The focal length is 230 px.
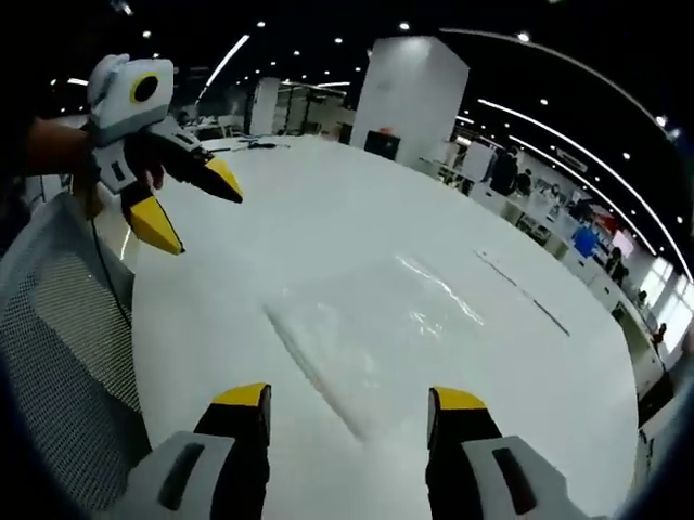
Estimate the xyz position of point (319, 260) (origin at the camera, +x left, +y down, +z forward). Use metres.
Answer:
(0.036, -0.021, 0.304)

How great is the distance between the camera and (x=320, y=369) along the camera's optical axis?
7.22 inches

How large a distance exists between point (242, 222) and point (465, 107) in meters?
5.515

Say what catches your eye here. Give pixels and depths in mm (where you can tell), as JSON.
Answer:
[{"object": "bag", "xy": [369, 325], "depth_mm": 234}, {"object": "mesh chair", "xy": [65, 358]}, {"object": "bench", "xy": [325, 206], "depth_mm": 457}, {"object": "thin dark strip", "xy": [551, 317]}, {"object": "white pillar", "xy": [407, 87], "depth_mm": 1902}]

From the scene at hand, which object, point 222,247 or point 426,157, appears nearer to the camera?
point 222,247

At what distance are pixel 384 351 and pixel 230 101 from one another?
17.454 feet

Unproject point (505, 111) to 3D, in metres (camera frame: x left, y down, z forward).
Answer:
(-3.387, -3.520, 3.028)

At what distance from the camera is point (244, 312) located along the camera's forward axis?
21.2 cm

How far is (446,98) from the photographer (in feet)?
6.594

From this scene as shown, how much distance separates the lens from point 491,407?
17.0 cm

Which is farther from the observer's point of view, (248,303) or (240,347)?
(248,303)

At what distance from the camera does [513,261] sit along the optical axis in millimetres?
479

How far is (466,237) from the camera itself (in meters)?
0.507

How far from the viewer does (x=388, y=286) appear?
11.51 inches

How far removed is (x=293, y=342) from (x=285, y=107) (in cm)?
589.6

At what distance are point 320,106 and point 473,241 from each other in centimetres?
553.8

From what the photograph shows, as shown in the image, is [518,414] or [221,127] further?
[221,127]

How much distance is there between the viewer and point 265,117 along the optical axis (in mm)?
4057
